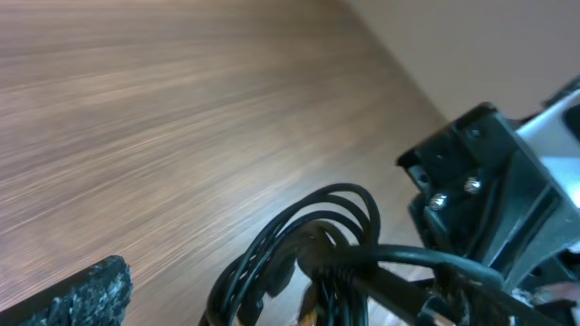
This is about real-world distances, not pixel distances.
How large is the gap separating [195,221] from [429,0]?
83.3 cm

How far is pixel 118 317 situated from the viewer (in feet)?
0.29

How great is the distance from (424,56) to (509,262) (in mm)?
887

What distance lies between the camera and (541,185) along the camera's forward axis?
0.496 ft

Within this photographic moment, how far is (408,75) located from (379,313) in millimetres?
691

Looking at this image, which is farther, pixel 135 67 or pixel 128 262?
pixel 135 67

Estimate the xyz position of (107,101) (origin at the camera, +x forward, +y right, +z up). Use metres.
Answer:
(0.385, -0.218, 0.074)

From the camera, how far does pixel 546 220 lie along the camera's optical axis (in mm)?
144

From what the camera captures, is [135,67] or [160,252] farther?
[135,67]

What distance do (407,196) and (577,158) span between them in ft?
1.58

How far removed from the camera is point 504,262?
0.13 m

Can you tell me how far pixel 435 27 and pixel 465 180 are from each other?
2.731 ft

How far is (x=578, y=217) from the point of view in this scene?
151mm

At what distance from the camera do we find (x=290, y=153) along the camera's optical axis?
1.671ft

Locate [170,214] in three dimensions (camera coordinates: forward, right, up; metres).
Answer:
(0.359, -0.132, -0.057)

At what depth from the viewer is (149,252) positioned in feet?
1.08

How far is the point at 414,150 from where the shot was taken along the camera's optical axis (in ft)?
0.68

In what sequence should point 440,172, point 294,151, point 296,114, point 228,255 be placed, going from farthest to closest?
1. point 296,114
2. point 294,151
3. point 228,255
4. point 440,172

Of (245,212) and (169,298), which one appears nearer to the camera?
(169,298)

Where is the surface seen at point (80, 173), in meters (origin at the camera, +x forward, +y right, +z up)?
(0.330, -0.213, -0.010)

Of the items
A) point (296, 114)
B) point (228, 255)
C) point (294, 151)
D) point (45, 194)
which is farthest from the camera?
point (296, 114)

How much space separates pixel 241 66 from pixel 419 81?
0.59m

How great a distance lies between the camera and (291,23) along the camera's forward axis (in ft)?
2.35
